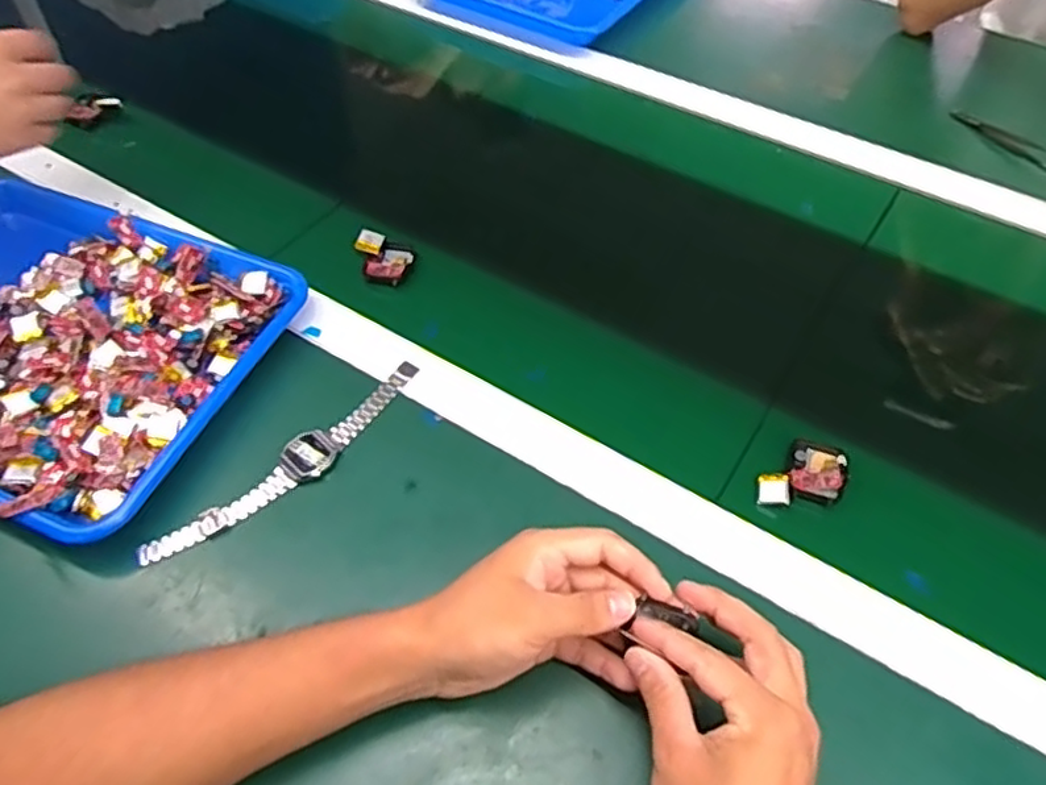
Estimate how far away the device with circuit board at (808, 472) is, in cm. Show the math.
Edges: (757, 477), (849, 476)
Real size ≈ 6.1 cm
Apparent size = √((849 - 757)² + (477 - 476)²) = 92 px
Focal length ≈ 770 px
Distance from the camera = focal length × real size / apparent size = 770 × 6.1 / 92 = 51.1 cm
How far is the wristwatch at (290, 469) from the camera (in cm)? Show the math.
Edges: (144, 566), (419, 369)
Real size ≈ 23.1 cm
Apparent size = √((419 - 144)² + (566 - 369)²) = 338 px
Distance from the camera = focal length × real size / apparent size = 770 × 23.1 / 338 = 52.6 cm
